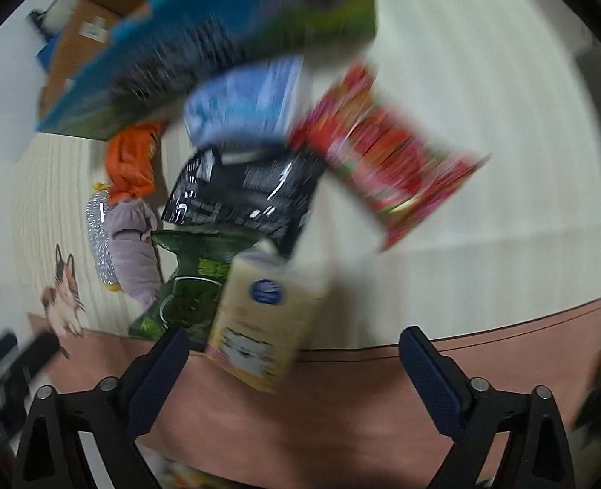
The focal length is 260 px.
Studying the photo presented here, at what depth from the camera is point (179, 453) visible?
0.756 ft

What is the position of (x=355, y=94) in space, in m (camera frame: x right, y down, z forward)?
(0.034, -0.093, 0.142)

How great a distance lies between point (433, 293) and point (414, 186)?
64 mm

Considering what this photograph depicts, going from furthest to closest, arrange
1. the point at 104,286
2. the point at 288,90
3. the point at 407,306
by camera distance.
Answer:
the point at 104,286
the point at 407,306
the point at 288,90

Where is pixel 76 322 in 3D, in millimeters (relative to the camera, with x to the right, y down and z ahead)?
(-324, 109, 263)

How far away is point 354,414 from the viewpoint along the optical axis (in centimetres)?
16.3

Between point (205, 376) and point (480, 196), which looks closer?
point (480, 196)

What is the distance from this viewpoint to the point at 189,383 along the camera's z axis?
0.202 meters

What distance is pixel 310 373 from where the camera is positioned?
0.556ft

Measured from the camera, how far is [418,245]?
144mm

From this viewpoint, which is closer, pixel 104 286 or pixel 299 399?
pixel 299 399

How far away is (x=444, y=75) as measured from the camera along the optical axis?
0.416 ft

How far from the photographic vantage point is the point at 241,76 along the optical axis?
0.437 ft

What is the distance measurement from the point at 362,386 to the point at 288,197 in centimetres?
13.5

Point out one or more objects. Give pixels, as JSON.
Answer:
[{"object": "pale yellow carton", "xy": [263, 318]}]

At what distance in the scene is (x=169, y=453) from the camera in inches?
9.32

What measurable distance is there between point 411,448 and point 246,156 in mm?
254

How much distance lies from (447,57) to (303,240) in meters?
0.164
